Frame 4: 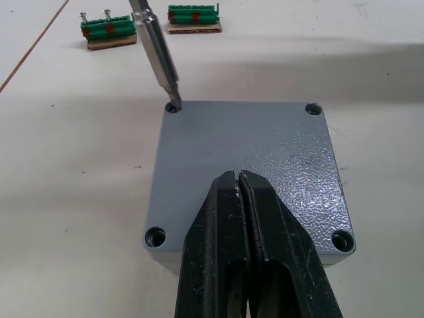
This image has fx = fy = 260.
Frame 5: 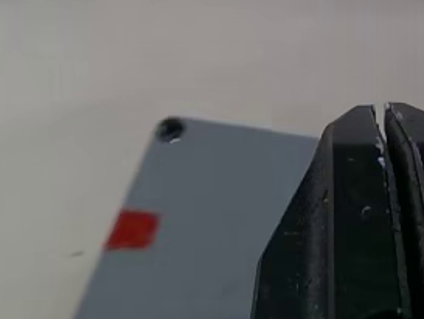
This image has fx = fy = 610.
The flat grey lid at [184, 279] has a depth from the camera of 14.2 centimetres.
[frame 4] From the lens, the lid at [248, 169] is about 10.7 centimetres away.
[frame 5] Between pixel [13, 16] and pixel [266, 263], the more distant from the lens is pixel [13, 16].
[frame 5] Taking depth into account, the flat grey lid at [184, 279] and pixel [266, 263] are 7.8 centimetres apart.
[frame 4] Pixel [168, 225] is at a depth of 9.5 centimetres.
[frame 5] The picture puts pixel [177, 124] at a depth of 16.4 centimetres.
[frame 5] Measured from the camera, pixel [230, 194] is 15.0 centimetres away.
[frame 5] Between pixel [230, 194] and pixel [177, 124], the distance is 2.7 centimetres.
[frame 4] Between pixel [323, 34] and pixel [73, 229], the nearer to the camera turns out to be pixel [73, 229].
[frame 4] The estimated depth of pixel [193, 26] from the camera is 25.5 centimetres.
